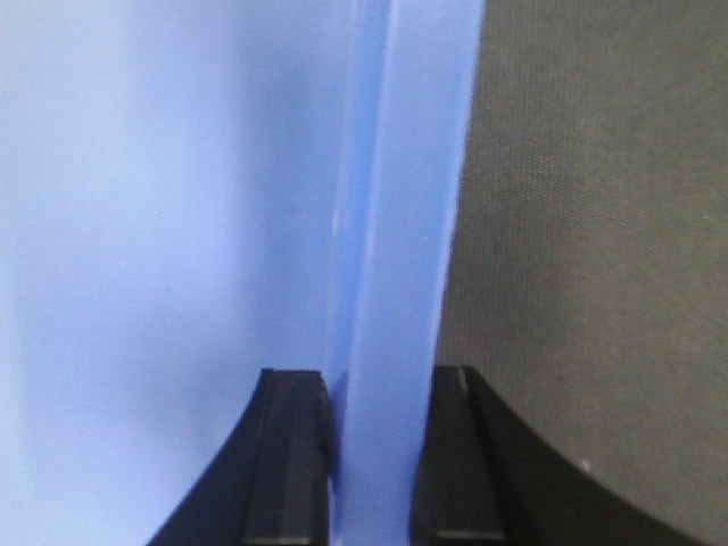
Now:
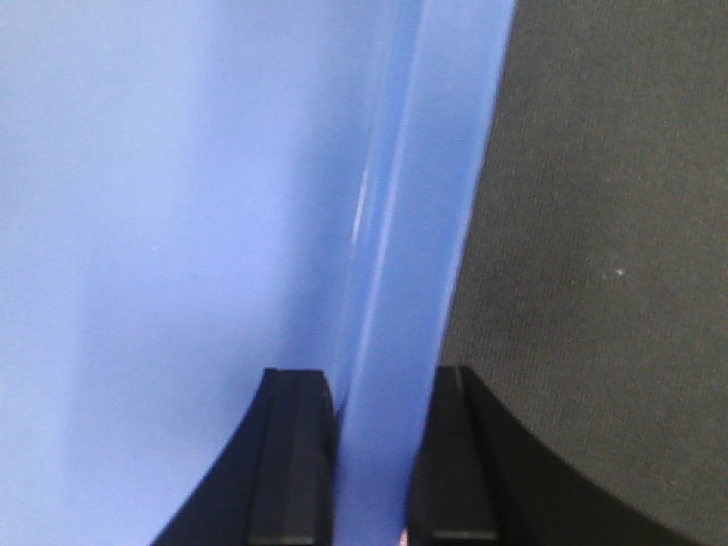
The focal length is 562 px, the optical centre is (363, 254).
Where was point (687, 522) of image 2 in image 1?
[715, 496]
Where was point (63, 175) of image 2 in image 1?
out of view
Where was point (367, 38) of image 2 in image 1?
out of view
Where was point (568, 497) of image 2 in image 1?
on the gripper
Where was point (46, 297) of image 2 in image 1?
out of view
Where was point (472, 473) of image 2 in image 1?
on the gripper
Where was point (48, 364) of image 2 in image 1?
out of view
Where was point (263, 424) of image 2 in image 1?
on the gripper
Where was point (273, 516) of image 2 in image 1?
on the gripper
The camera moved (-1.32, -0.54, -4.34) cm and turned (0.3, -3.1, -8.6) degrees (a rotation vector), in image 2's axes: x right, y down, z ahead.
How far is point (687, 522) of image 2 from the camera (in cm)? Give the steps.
In image 1: (715, 496)
Lens distortion: small
With the camera's turn undone = (715, 496) rotated by (-0.3, 3.1, 8.6) degrees = (717, 562)
Parallax in y = 562 - 522 = 40 px
Pixels from centre = 562 - 254 = 308 px
Depth = (focal length · move down - pixels from centre · move ahead) / parallax = (562 · (-0.54) - 308 · (-4.34)) / 40 = (-303.48 - (-1336.72)) / 40 = 1033.24 / 40 = 25.8 cm
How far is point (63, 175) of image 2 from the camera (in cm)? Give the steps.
In image 1: out of view, so can't triangulate
Depth by eye ≈ 14.7 cm
